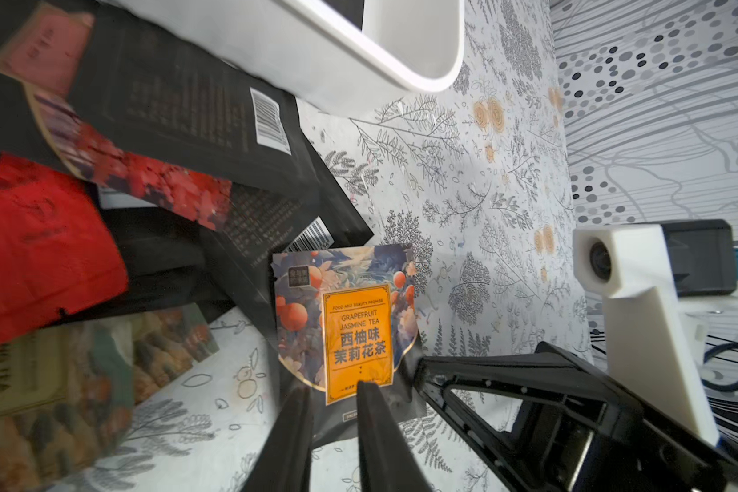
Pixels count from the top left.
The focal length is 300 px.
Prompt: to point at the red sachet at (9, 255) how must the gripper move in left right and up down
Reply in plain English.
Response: Go 7.7 centimeters left and 5.0 centimeters up.

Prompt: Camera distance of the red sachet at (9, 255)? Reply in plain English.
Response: 7.2 centimeters or so.

